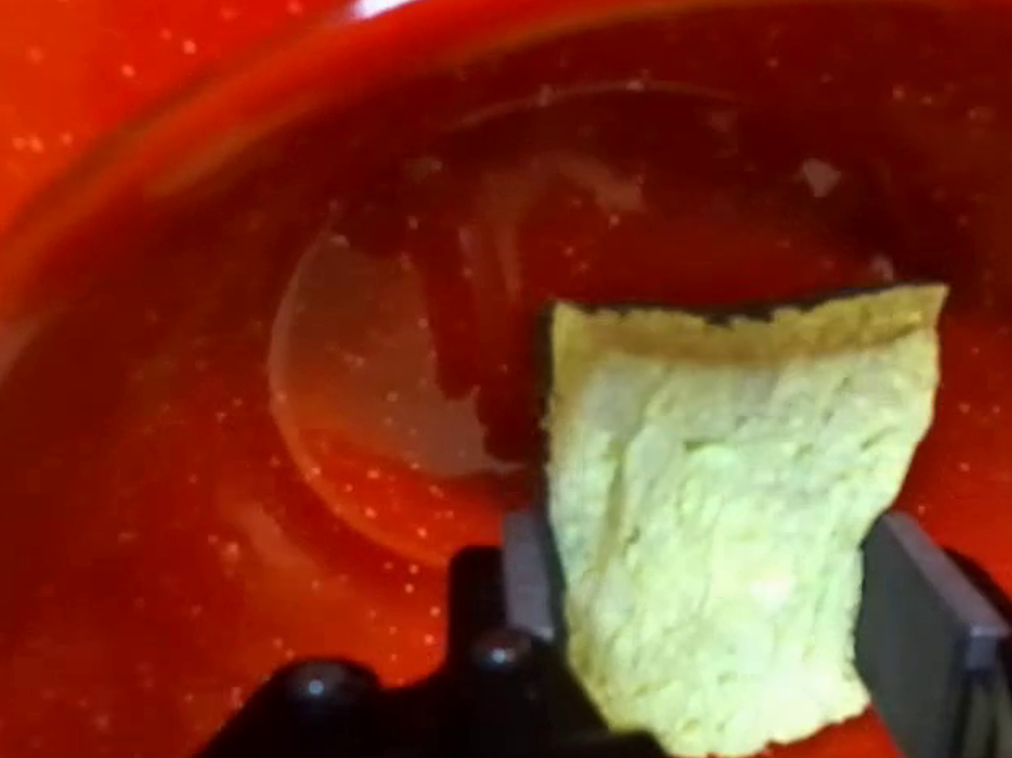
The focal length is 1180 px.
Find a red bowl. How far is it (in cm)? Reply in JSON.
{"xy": [712, 105], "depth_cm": 15.1}
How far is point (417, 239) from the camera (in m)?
0.160
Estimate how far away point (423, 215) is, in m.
0.159
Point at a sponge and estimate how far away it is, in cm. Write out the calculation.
Pixel: (733, 424)
Edge pixels: (549, 521), (874, 521)
Size in the image = 874 - 549 = 325 px
Actual size ~ 4.5 cm
Distance = focal length * actual size / size in the image = 1180 * 4.5 / 325 = 16.3 cm
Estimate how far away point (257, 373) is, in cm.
16.9
